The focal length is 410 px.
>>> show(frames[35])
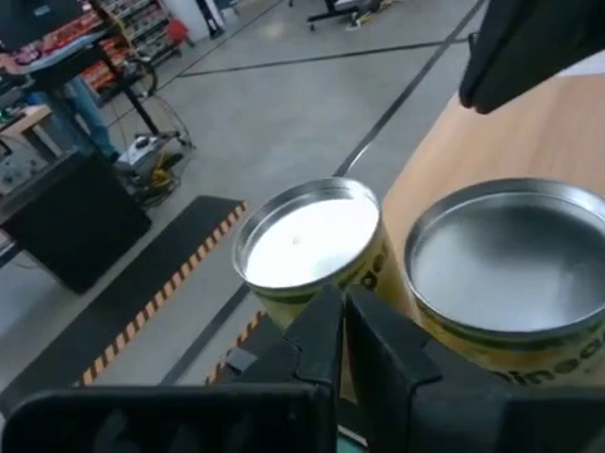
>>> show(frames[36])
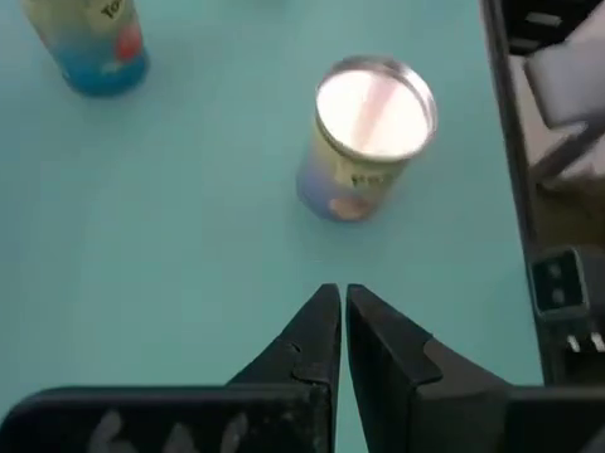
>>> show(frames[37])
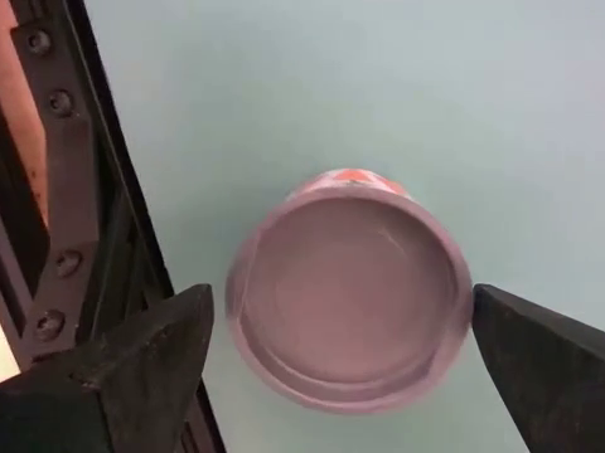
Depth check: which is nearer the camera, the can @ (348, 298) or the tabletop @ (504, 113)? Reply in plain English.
The can, it seems.
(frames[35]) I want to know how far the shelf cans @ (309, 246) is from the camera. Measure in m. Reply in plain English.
Approximately 0.17 metres.
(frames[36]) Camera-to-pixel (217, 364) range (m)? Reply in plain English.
0.25 metres, roughly.
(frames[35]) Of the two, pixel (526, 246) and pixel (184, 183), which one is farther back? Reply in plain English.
Farther: pixel (184, 183)
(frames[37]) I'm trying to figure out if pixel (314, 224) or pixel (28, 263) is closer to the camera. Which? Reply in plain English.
Should be pixel (314, 224).
